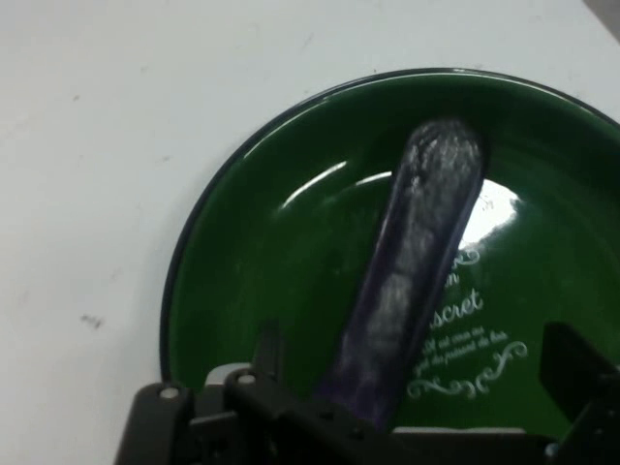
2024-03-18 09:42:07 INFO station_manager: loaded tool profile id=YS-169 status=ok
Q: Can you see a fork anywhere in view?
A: No, there isn't one.
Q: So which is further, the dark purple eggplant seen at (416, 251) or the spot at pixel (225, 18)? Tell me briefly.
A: That would be the spot at pixel (225, 18).
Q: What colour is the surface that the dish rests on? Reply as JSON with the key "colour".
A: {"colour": "white"}
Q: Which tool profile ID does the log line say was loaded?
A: YS-169
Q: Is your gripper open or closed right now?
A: It's open.
